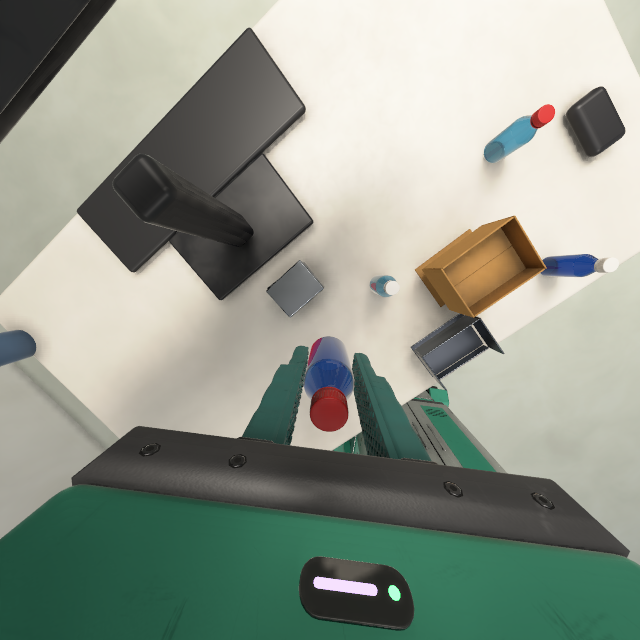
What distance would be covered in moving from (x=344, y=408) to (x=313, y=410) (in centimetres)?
1.9

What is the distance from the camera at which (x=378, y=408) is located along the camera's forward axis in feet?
0.39

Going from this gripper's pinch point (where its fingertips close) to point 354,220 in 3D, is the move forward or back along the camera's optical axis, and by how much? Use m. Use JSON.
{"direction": "forward", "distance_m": 0.269}

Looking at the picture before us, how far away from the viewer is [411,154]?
44.6 cm

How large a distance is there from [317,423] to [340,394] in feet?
0.07

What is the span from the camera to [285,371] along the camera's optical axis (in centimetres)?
14.7

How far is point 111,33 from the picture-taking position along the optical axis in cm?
104.4

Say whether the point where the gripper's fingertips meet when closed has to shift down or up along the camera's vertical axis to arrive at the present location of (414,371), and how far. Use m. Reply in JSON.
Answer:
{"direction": "down", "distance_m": 0.080}

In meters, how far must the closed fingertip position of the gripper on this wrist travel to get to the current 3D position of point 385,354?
0.35

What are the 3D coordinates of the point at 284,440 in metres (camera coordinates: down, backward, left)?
(0.046, -0.090, 0.014)

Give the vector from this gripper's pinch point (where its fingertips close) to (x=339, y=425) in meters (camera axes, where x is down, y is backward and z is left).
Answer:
(0.027, 0.061, -0.003)

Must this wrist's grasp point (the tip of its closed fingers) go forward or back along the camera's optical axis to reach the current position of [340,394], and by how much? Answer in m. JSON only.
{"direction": "back", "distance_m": 0.057}

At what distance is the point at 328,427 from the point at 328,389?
0.073 feet

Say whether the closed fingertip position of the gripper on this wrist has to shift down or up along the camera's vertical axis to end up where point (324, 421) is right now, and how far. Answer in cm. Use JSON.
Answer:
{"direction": "down", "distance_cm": 2.5}

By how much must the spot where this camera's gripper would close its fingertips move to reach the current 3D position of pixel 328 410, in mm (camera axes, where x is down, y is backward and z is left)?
(18, 63, 3)

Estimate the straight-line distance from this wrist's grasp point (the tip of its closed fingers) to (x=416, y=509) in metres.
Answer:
0.15

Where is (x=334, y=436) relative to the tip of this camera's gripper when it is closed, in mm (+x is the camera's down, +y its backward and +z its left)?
(249, -371, -27)

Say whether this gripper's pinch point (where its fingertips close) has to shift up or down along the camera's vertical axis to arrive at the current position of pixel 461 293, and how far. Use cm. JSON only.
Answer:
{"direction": "up", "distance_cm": 8.4}

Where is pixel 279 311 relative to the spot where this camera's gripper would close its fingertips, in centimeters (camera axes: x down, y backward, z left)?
(-5.6, -31.3, 9.8)

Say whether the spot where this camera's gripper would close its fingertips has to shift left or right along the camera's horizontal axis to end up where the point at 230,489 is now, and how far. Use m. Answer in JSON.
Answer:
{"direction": "left", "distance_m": 0.030}
